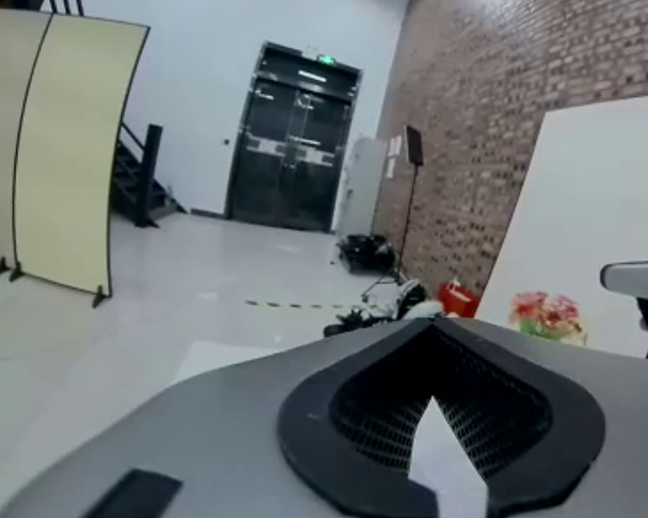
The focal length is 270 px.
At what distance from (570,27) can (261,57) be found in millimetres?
4891

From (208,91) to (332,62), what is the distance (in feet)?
7.606

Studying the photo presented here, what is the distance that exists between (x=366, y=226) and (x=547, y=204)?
11.269 ft

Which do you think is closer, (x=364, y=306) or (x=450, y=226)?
(x=450, y=226)

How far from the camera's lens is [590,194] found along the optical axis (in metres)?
0.762

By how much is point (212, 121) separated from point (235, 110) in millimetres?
445

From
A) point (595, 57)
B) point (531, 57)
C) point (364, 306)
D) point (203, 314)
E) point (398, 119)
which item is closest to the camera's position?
point (595, 57)

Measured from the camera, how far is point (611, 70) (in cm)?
59.2

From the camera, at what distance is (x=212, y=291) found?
246.5cm

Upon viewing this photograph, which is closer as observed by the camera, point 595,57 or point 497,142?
point 595,57

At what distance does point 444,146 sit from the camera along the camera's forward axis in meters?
2.307

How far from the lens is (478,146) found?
1.785 meters

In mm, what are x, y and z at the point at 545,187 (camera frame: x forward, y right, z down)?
(1015, 1113, -325)

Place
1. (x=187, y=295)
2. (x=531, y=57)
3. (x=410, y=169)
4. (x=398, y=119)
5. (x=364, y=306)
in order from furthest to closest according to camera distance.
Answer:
(x=398, y=119)
(x=410, y=169)
(x=364, y=306)
(x=187, y=295)
(x=531, y=57)

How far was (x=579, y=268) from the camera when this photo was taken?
792 mm

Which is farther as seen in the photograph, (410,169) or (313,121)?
(313,121)

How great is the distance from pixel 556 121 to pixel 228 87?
5076mm

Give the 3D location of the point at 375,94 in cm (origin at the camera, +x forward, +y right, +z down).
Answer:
(456.2, 83.0, -318.1)

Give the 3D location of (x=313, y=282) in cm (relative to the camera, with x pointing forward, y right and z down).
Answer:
(298.4, -11.3, 25.1)

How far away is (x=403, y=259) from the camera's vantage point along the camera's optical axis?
3109 mm

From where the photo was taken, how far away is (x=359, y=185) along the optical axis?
165.45 inches

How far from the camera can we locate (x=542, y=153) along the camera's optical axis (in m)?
1.052

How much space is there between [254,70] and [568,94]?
4957 mm
